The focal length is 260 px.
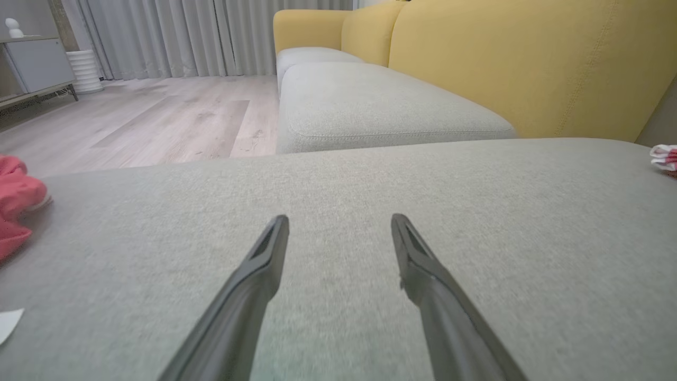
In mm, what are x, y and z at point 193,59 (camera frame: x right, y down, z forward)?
(-1722, -1697, 2998)

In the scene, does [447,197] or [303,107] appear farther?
[303,107]

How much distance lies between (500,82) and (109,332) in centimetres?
90.6

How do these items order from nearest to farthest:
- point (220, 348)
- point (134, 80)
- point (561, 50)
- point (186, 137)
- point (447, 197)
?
point (220, 348), point (447, 197), point (561, 50), point (186, 137), point (134, 80)

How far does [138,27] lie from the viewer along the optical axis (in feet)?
8.921

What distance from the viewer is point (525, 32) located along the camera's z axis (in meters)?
0.623

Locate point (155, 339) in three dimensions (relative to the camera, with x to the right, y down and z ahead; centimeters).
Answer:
(-9.1, 6.8, 12.3)

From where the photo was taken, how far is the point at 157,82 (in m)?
2.776

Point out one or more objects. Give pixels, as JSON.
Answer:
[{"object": "crumpled garment", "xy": [15, 206]}]

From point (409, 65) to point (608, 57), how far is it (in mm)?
842

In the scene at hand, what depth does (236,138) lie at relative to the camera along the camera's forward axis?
1382mm

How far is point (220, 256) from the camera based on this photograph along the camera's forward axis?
16.8cm

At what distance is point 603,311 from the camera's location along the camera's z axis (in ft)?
0.452

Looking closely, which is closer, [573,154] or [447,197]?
[447,197]

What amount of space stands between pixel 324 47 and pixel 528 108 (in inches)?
89.22

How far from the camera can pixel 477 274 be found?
157mm

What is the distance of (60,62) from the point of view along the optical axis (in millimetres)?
1881

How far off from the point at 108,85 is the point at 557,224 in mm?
3814
